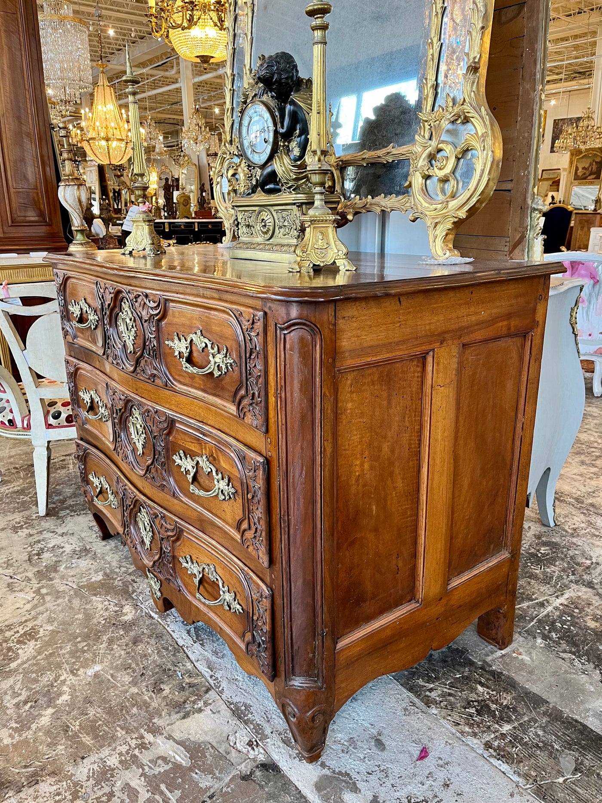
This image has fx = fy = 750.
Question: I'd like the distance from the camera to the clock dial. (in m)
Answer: 1.79 m

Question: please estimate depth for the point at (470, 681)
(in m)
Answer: 1.73 m

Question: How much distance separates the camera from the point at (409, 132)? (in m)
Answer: 1.77 m

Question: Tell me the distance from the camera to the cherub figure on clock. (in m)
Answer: 1.74 m

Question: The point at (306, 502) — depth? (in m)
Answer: 1.36 m

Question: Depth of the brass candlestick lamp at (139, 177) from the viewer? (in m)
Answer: 2.11 m

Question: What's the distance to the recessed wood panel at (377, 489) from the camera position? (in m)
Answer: 1.46 m

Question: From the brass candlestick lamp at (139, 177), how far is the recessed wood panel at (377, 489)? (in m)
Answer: 1.20 m

